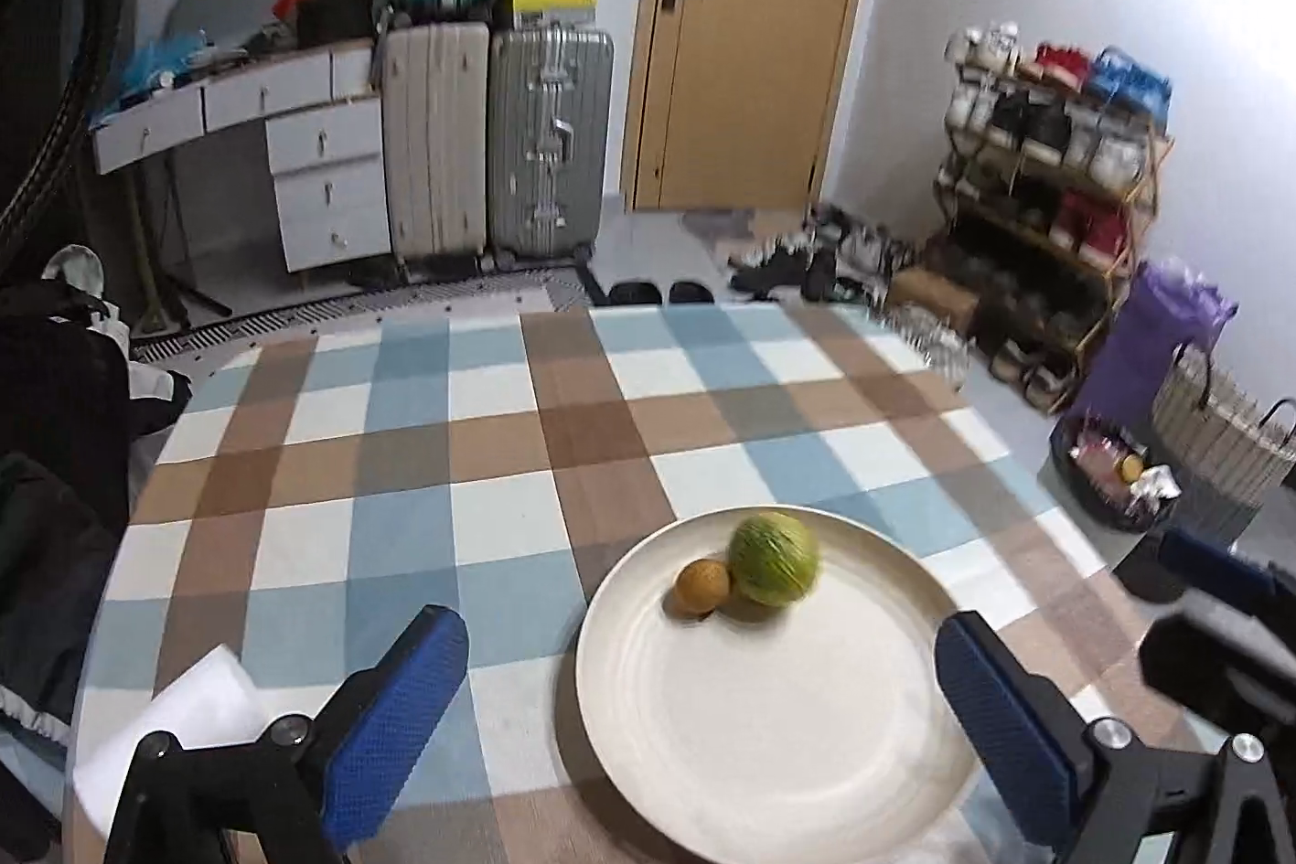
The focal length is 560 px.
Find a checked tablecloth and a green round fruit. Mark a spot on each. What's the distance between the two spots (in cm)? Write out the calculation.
Checked tablecloth: at (423, 467), depth ≈ 33.2 cm
Green round fruit: at (774, 559), depth ≈ 25.9 cm
Offset across the image ≈ 21.7 cm
Depth offset = 33.2 − 25.9 = 7.3 cm
Total distance = √(offset across the image² + depth offset²) = √(21.7² + 7.3²) = 22.9 cm
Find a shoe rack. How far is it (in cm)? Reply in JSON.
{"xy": [1054, 184], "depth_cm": 125.8}
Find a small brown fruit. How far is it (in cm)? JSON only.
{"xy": [701, 588], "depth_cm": 26.5}
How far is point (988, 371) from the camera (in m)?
1.515
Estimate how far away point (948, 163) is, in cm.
146.9
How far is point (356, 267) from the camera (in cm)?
144.9
